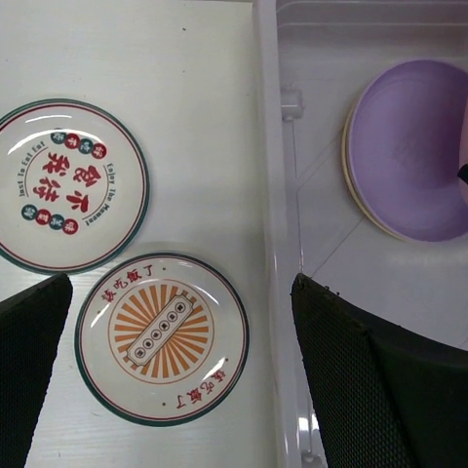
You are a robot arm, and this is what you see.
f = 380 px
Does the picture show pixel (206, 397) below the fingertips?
yes
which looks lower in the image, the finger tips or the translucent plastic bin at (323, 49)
the finger tips
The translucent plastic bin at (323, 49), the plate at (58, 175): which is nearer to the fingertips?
plate
